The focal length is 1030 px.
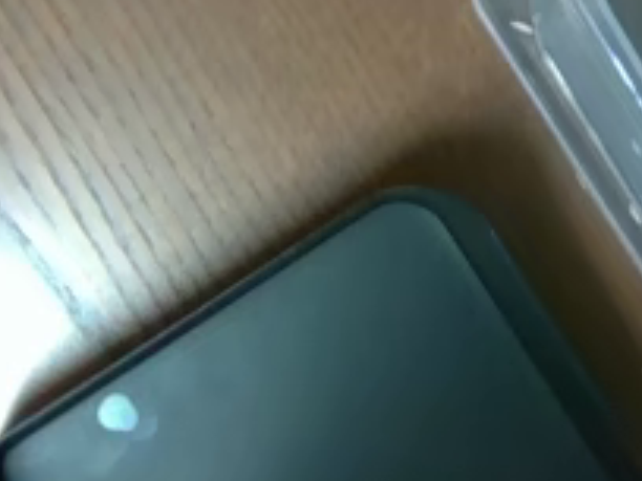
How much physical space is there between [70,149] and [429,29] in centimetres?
11.3

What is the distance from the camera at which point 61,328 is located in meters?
0.318

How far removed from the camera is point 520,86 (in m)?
0.305

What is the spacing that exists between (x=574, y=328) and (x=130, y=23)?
164 millimetres

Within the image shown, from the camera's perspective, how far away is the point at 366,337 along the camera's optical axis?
0.318 meters

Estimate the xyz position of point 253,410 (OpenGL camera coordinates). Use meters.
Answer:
(-0.021, -0.053, -0.322)

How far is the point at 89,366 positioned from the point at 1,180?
63 mm

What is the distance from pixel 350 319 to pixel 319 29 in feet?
0.290

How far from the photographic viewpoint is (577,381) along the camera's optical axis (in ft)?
1.051

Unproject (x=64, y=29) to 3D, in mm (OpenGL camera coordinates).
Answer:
(-75, 62, -303)

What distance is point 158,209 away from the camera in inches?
12.28

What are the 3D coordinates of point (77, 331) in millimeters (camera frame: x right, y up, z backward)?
(-74, -28, -318)

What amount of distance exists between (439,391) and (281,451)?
0.174ft

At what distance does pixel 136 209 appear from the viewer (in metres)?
0.312

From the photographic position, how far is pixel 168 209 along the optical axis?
312 mm

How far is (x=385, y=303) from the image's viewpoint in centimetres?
31.6

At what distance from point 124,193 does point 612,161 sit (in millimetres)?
148

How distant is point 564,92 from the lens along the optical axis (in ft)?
1.001
